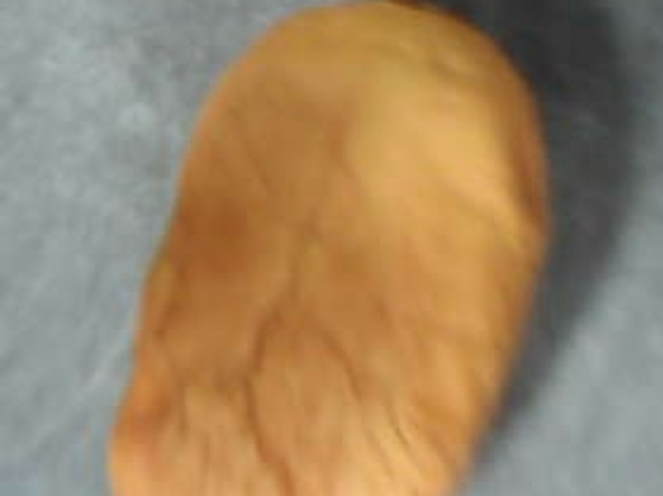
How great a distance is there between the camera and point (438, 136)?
0.132 meters

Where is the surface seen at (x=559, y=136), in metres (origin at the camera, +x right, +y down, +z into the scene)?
(0.036, -0.017, 0.166)

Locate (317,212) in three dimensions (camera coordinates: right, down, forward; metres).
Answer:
(-0.002, -0.004, 0.135)

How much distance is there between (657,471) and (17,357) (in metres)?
0.113

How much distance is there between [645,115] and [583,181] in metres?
0.014

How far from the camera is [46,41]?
0.184 meters

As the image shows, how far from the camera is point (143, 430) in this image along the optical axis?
14.4 centimetres

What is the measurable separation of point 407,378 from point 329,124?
0.108 ft

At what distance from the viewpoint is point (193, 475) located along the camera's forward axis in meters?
0.139

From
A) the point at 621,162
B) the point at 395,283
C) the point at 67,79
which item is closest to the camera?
the point at 395,283

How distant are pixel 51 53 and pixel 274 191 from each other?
6.9cm

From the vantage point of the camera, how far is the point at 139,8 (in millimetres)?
179

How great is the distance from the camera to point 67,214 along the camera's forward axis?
0.627 ft

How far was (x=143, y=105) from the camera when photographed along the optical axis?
7.18 inches

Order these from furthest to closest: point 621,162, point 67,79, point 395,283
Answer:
point 67,79 > point 621,162 > point 395,283

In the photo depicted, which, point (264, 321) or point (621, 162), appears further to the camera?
point (621, 162)

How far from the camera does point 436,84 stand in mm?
133

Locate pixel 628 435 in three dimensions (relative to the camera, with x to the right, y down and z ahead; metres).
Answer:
(0.047, 0.029, 0.175)

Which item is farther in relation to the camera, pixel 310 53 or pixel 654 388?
pixel 654 388

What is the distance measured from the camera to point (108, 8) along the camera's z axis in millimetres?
180

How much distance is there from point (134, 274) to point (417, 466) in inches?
2.97

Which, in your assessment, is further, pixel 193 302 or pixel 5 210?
pixel 5 210

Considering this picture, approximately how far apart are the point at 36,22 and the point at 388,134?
8.2 centimetres
